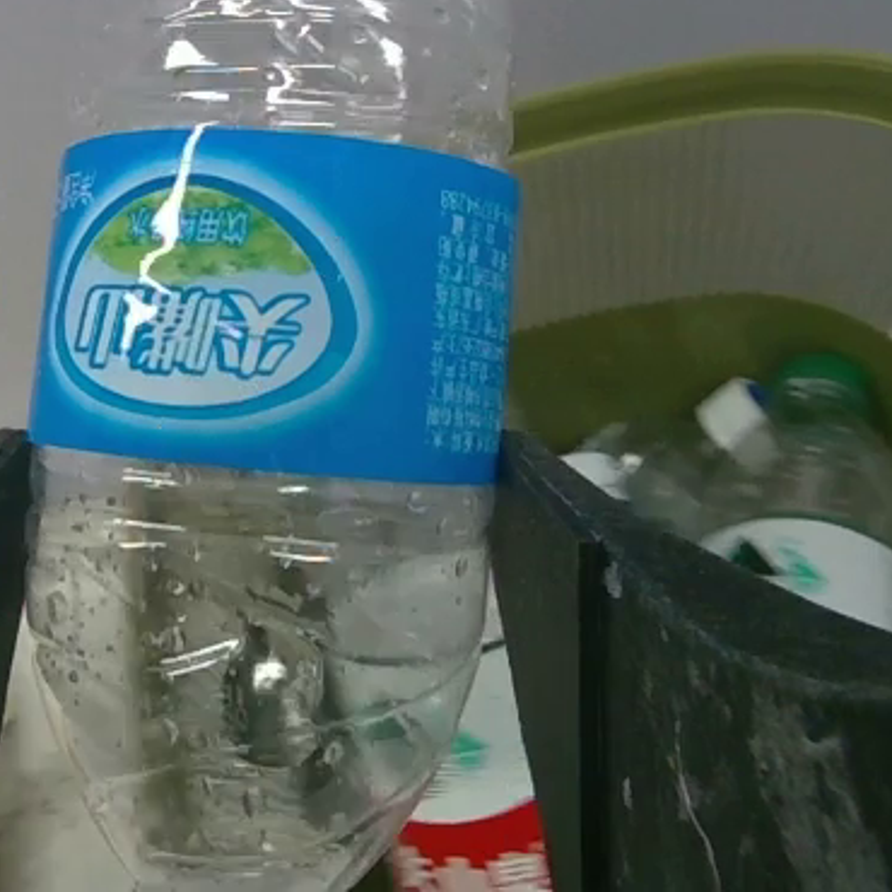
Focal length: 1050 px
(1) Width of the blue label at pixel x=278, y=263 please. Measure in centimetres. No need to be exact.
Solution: About 4 centimetres.
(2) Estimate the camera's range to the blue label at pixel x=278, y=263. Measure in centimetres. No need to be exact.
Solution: About 12 centimetres.
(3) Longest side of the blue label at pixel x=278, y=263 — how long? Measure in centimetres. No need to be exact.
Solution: About 6 centimetres.
